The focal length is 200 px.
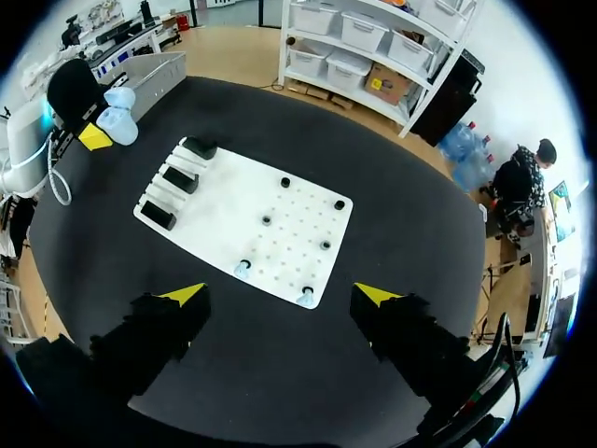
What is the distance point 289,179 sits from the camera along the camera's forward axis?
0.859 feet

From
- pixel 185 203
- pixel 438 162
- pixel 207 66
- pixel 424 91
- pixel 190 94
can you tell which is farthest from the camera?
pixel 207 66

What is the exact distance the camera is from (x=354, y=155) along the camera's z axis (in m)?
0.31

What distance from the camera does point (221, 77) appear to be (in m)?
1.50

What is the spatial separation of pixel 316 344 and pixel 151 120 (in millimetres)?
503

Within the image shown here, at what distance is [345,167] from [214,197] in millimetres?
206

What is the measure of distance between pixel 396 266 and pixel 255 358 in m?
0.23

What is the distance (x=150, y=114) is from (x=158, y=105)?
29 millimetres

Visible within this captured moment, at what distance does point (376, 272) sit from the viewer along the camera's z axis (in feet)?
0.81

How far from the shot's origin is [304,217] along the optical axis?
0.848ft

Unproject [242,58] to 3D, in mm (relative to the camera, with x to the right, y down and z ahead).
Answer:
(-505, -1796, 1641)

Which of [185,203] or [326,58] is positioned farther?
[326,58]

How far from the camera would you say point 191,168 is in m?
0.27

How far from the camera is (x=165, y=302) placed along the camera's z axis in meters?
0.07

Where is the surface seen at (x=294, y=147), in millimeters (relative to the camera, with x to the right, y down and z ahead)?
(12, -115, 307)

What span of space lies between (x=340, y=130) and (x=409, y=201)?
17.8 cm

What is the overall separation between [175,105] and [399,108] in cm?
167.5

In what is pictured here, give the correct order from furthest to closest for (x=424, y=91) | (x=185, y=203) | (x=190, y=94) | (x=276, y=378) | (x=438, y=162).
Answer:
1. (x=438, y=162)
2. (x=424, y=91)
3. (x=190, y=94)
4. (x=185, y=203)
5. (x=276, y=378)

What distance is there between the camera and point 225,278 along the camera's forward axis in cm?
23.0

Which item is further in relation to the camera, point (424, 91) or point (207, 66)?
point (207, 66)

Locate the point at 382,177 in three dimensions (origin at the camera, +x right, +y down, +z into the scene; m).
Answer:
(0.162, -0.068, 0.302)

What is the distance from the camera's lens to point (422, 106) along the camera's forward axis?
1037 millimetres
